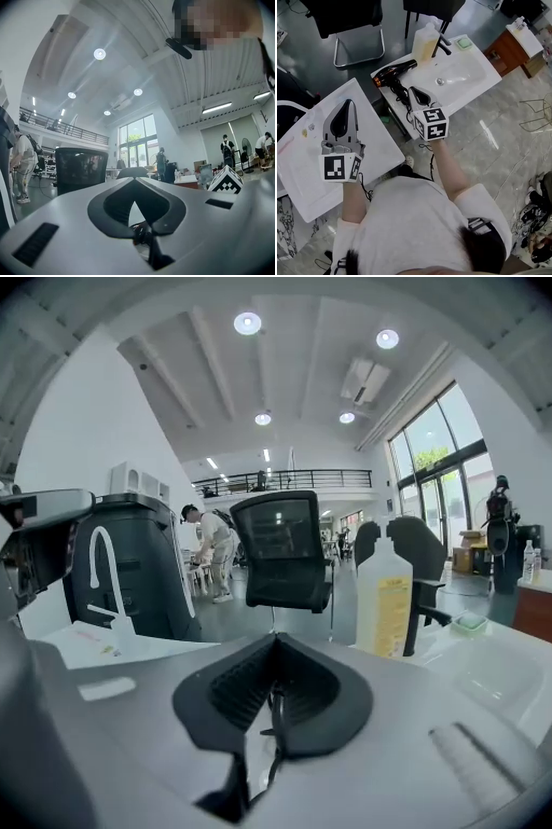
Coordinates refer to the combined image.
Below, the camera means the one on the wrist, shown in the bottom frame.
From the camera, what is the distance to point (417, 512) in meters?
4.080

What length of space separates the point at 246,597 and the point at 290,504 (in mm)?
595

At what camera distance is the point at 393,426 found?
3.834 meters

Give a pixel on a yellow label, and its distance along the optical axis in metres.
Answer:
(384, 597), 0.247 metres

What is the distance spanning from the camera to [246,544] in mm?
913

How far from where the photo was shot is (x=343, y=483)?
5.832 m

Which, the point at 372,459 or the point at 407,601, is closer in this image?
the point at 407,601

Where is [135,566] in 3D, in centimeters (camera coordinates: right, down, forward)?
(-62.5, 6.1, 59.1)

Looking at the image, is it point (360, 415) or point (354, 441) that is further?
point (354, 441)

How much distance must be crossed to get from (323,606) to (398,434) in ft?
21.968

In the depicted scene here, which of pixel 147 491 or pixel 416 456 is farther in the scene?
pixel 416 456

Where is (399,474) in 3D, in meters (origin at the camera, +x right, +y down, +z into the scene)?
(4.317, -2.777, 4.520)

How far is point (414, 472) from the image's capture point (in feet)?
12.659

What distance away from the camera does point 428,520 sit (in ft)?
12.395

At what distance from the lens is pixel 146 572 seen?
2.101 ft

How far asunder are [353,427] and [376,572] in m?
7.204

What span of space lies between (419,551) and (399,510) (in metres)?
5.951

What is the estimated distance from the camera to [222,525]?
2041mm
